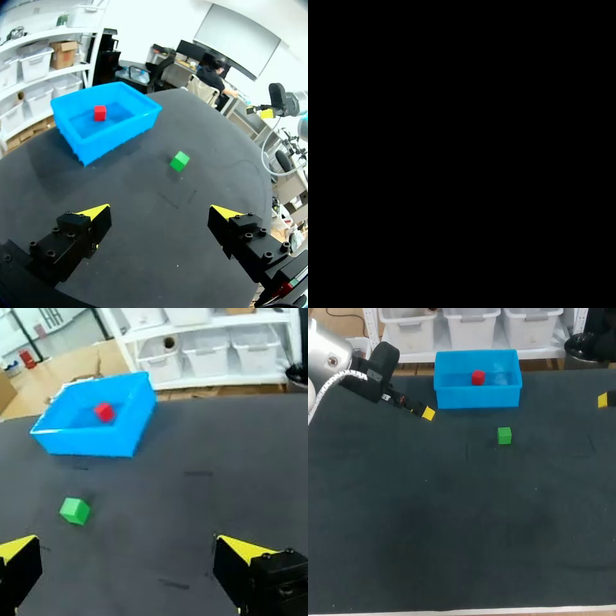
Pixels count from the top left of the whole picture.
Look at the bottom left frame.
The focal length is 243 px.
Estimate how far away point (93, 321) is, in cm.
325.6
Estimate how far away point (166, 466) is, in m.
0.375
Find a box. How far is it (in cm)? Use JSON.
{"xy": [91, 436], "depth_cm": 40.7}
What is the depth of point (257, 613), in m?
0.065
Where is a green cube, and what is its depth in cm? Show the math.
Location: (76, 511)
Endpoints: (62, 504), (89, 517)
Size in the image = √((89 - 62)² + (517 - 504)²) = 30 px
Real size ≈ 4.6 cm
Depth = focal length · real size / size in the image = 243 · 4.6 / 30 = 37.3 cm
